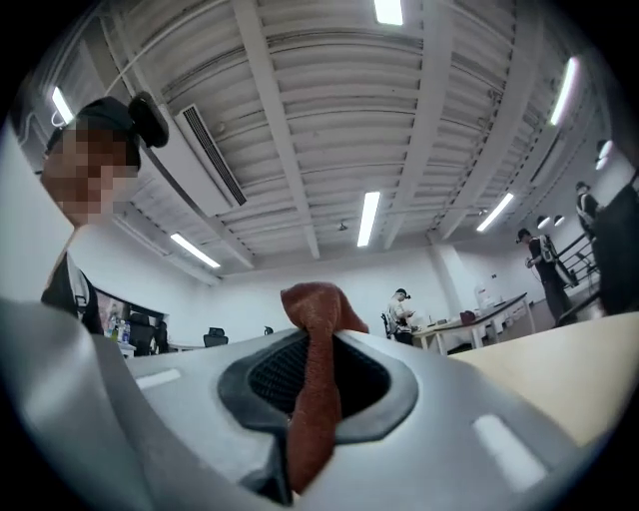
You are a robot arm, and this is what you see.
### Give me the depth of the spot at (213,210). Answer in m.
Approximately 2.076 metres.

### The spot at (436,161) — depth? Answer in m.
Somewhere near 1.855 metres.

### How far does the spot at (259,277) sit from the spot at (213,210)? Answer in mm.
Looks like 2149 millimetres.

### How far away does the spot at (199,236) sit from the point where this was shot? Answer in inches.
Its depth is about 112.8 inches.

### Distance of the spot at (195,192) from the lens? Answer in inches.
It's about 67.5 inches away.

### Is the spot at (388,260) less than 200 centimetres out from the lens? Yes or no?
no

